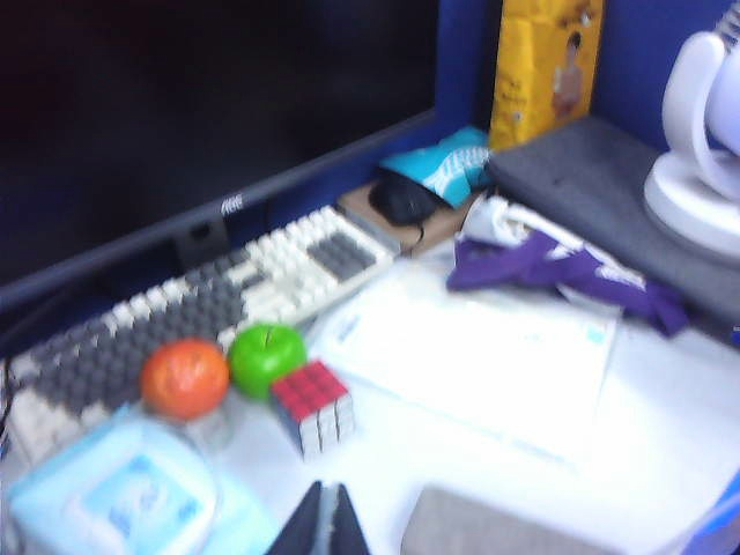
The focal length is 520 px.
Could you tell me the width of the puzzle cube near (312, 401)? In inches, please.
Somewhere near 2.7in.
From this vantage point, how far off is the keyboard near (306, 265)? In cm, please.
65.7cm from the camera.
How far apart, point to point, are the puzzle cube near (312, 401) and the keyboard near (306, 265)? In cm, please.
Roughly 22.6cm in a straight line.
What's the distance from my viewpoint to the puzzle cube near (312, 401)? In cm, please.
The puzzle cube near (312, 401) sits about 47.4cm away.
